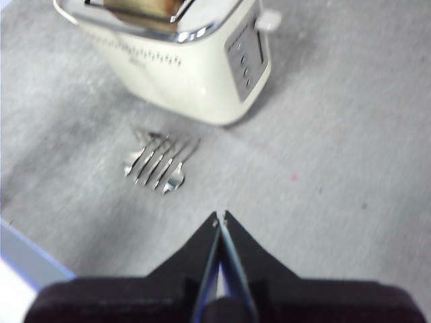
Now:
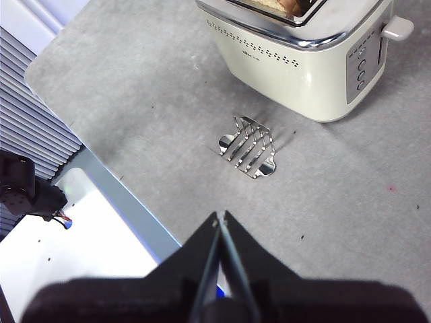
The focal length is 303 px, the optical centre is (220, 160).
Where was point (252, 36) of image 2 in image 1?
[131, 40]
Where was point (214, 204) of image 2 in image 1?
[121, 230]
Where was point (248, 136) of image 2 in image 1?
[153, 151]
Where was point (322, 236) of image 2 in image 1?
hidden
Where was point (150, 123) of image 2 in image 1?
[43, 155]
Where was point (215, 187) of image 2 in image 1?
[122, 211]
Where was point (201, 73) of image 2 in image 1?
[99, 96]
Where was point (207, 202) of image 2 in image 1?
[113, 230]
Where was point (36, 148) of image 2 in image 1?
out of view
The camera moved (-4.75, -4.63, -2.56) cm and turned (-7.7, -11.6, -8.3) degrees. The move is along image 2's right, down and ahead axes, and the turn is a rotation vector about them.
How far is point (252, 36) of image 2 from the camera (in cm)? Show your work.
Match in image 1: (131, 40)
Lens distortion: small
Without the rotation = (131, 40) rotated by (7.7, 11.6, 8.3) degrees = (212, -13)
Shift in y = -13 - 36 = -49 px
Pixels from centre = -13 - 160 = -173 px
Depth = (focal length * move down - pixels from centre * move ahead) / shift = (303 * (-4.63) - (-173) * (-2.56)) / (-49) = (-1402.89 - 442.88) / (-49) = -1845.77 / (-49) = 37.7 cm
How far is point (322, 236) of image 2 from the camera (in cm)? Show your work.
Match in image 1: hidden, so can't triangulate
Depth: about 40.8 cm
